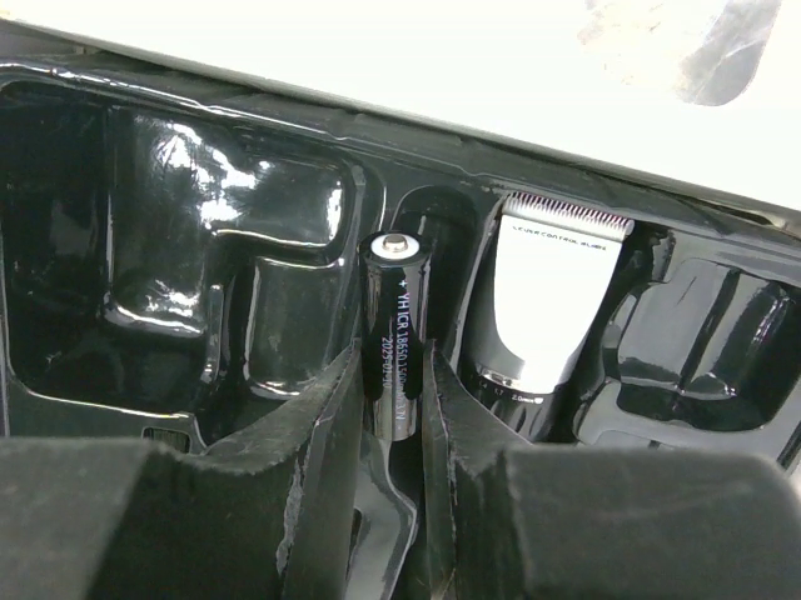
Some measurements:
direction to move the slim black battery near (397, 301) to reach the clipper near (543, 293), left or right: right
compared to the slim black battery near (397, 301), the black tray near (163, 176) is more to the left in this shot.
